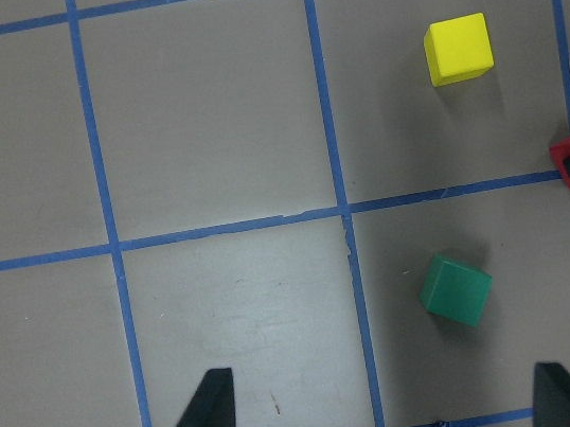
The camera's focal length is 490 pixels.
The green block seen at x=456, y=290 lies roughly 305 mm from the fingertips.
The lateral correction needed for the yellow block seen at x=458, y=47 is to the right.
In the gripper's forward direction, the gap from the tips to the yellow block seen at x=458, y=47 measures 304 mm.
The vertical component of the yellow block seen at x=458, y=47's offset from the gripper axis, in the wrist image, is 162 mm up.
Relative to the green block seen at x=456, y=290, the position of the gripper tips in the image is lower.
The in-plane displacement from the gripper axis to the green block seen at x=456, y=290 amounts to 90 mm right and 58 mm down.
